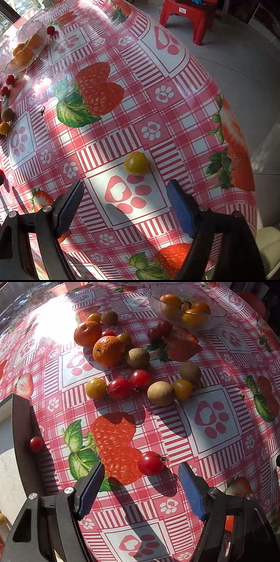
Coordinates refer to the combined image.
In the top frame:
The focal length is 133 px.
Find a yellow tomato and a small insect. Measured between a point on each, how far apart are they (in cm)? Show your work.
Yellow tomato: pixel (135, 162), depth ≈ 11.2 cm
Small insect: pixel (42, 111), depth ≈ 14.4 cm
Gap across the image ≈ 13.2 cm
Depth gap = 14.4 - 11.2 = 3.2 cm
Distance = sqrt(gap across the image^2 + depth gap^2) = sqrt(13.2^2 + 3.2^2) = 13.6 cm
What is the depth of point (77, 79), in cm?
14.1
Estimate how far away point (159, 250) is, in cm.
11.5
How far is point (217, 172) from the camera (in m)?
0.10
